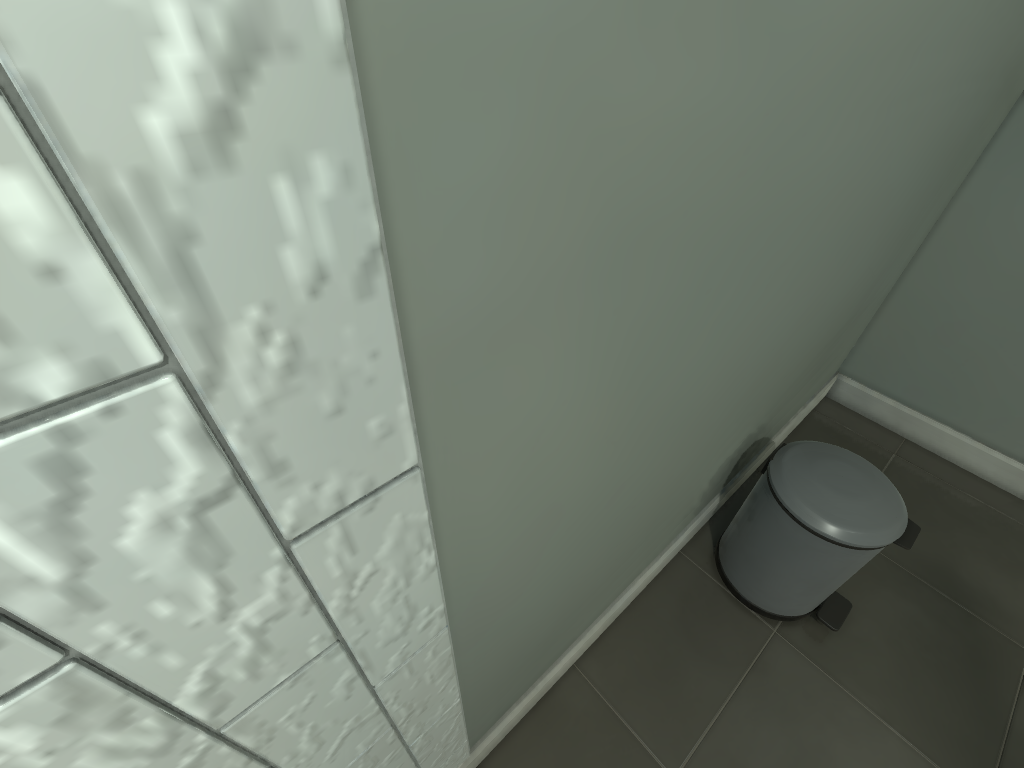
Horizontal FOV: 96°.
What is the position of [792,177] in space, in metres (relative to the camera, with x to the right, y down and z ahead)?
(0.248, -0.183, 0.412)

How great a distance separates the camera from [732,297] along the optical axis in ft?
1.56

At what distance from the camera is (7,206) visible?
0.10 meters

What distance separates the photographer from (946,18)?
459mm

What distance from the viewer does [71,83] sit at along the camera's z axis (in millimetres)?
99

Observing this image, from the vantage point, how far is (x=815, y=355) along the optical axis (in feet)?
3.54

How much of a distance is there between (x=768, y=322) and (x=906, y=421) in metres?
1.29

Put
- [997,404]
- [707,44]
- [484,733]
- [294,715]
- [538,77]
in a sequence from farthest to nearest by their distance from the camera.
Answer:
1. [997,404]
2. [484,733]
3. [294,715]
4. [707,44]
5. [538,77]

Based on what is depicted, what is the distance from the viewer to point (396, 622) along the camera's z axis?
1.122 feet

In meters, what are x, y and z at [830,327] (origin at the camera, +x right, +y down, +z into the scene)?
(0.688, -0.122, 1.006)

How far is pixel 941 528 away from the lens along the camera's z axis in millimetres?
1283

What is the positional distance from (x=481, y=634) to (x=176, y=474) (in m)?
0.43

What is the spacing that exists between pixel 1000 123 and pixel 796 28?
1303mm

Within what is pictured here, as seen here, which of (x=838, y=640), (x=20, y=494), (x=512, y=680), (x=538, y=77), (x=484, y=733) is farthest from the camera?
(x=838, y=640)

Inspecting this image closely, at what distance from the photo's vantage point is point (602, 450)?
18.05 inches

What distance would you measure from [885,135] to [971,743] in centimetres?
118.2

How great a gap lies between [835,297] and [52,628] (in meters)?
1.05

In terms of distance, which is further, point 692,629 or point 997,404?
point 997,404

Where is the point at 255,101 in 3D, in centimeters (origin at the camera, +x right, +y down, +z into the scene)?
(-6.7, -7.4, 12.2)

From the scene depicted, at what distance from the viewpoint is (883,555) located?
122.0cm

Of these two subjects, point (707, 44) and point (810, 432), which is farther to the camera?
point (810, 432)

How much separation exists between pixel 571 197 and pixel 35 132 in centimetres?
19.1

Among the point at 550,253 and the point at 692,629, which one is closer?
the point at 550,253
